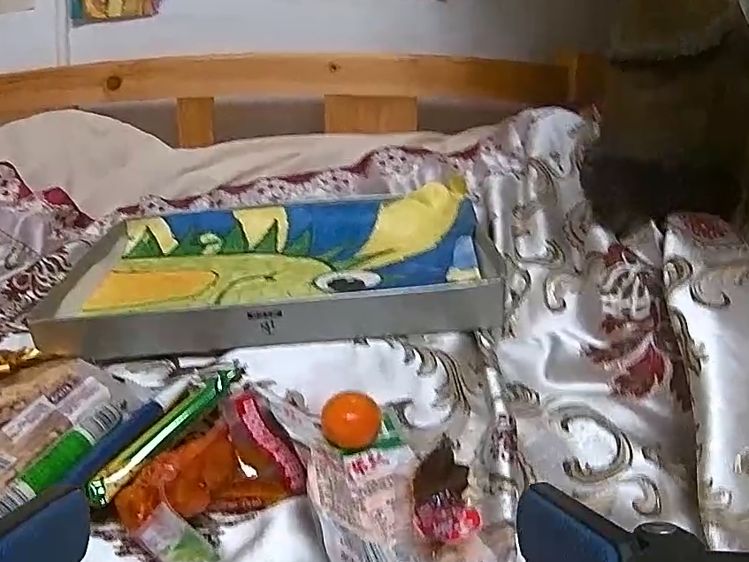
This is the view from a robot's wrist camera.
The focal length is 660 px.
(1) To place the orange ball @ [350, 415] at the shiny green foil stick @ [164, 437], which direction across the image would it travel, left or right?
Solution: left
(2) On screen, is the orange ball @ [350, 415] positioned down or up compared with the white printed pouch @ [367, 506]?
Solution: up
(3) Is the orange ball @ [350, 415] wider than 5.2 cm in width?
Solution: no
(4) Horizontal position check: is the orange crinkly wrapper @ [206, 473] right or left of the white printed pouch @ [367, 506] in the image?
Solution: left
(5) In image coordinates, must the orange ball @ [350, 415] move up or down to reach the small red-and-white wrapped candy @ [446, 511]?
Solution: down
(6) To get to the small red-and-white wrapped candy @ [446, 511] in this view, which way must the shiny green foil stick @ [164, 437] slide, left or right?
Solution: right
